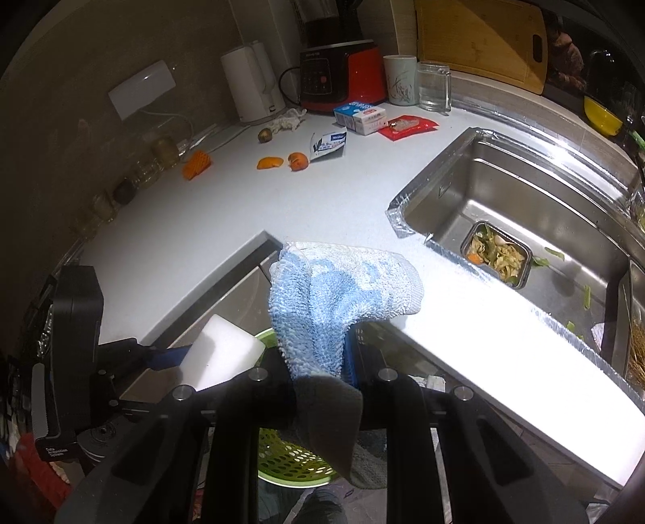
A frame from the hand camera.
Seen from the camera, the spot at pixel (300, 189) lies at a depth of 36 cm.
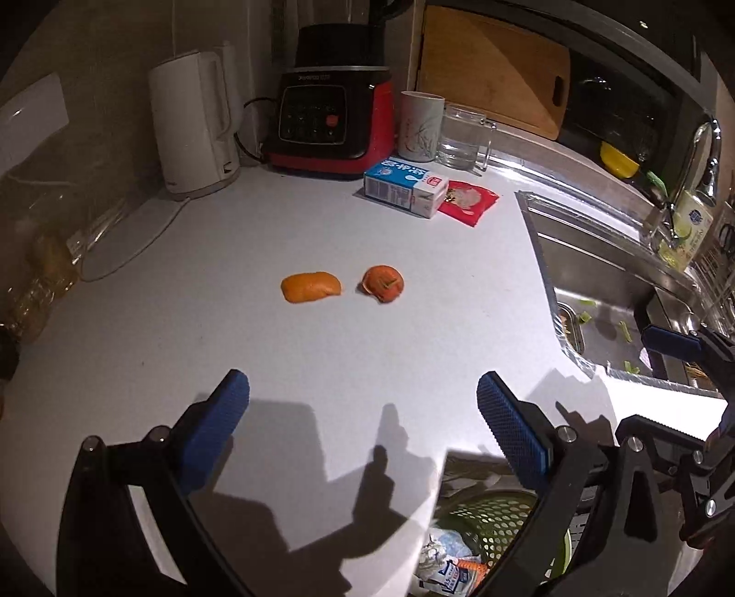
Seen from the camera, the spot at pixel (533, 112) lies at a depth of 50 cm.
